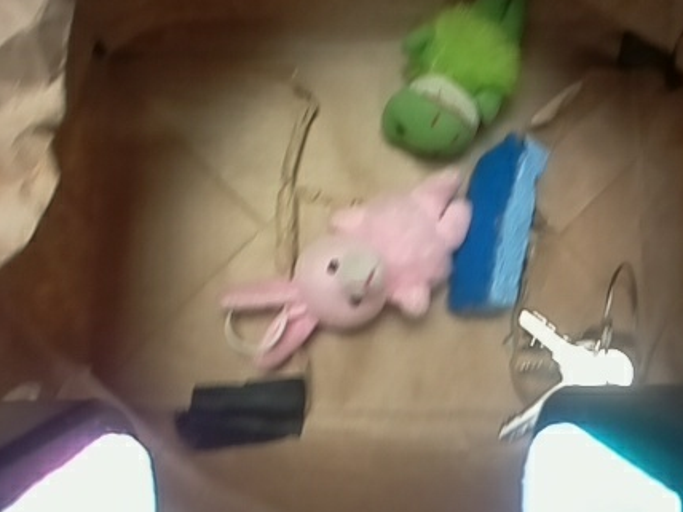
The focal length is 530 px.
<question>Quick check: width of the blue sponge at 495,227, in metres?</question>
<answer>It's about 0.024 m across.</answer>
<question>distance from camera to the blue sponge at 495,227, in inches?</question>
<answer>About 8.3 in from the camera.</answer>
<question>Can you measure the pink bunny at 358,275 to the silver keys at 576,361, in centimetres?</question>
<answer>11.2 cm or so.</answer>
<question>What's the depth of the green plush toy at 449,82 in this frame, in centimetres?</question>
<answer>21.7 cm.</answer>
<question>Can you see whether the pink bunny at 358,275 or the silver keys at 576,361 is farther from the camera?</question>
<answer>the silver keys</answer>
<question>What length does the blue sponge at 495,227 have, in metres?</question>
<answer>Best guess, 0.077 m.</answer>
